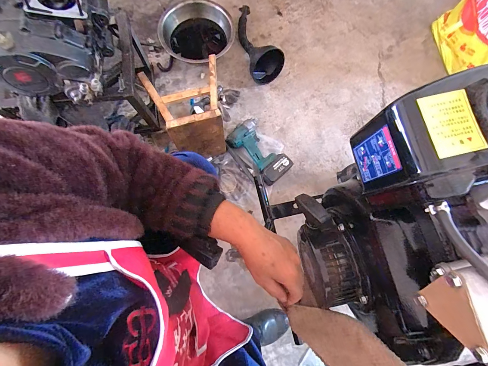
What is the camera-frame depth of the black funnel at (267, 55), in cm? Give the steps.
Edge pixels: (239, 9), (283, 68)
Real size parallel to the image plane ≈ 29.1 cm
Size in pixels = sqrt((283 - 239)^2 + (68 - 9)^2) = 74 px
Focal length ≈ 250 px
Depth = focal length * real size / size in pixels = 250 * 29.1 / 74 = 98.3 cm
